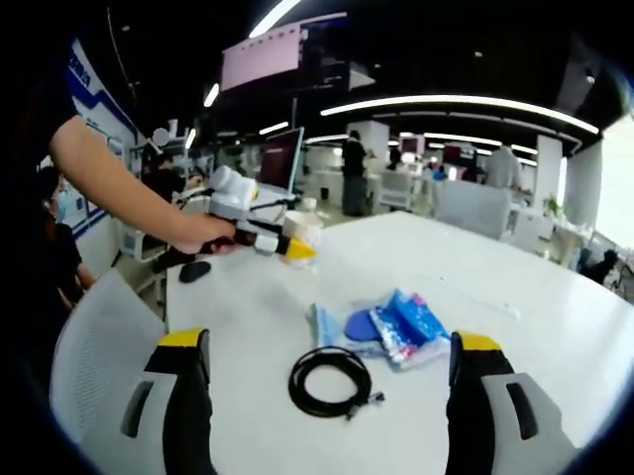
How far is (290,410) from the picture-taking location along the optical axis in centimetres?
19.6

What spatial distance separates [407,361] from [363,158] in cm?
360.4

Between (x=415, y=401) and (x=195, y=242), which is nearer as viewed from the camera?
(x=415, y=401)

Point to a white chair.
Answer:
(91, 368)

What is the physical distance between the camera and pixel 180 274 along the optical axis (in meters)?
0.451

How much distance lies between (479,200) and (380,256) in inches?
35.92

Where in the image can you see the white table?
[515,346]

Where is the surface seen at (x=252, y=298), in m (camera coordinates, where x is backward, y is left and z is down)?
(-0.415, 0.157, 0.120)

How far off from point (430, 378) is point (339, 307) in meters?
0.212

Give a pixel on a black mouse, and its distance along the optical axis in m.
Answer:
(195, 270), 0.479 m

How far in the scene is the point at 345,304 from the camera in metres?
0.401

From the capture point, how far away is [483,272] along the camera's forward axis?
1.651ft

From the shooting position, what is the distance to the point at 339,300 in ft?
1.383

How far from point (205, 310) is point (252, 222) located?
20.9cm

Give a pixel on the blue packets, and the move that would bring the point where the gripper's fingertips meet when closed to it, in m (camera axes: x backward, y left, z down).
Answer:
(394,327), offset (-0.187, -0.102, 0.086)

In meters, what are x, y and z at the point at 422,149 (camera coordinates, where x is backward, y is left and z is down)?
(-2.886, -1.542, -1.471)

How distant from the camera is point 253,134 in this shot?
449.4 centimetres

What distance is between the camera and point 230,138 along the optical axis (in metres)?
4.353

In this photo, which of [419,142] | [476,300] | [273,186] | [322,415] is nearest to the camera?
[322,415]

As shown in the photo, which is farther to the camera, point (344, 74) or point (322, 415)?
point (344, 74)

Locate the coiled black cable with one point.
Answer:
(330, 381)

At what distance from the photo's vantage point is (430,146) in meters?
4.792
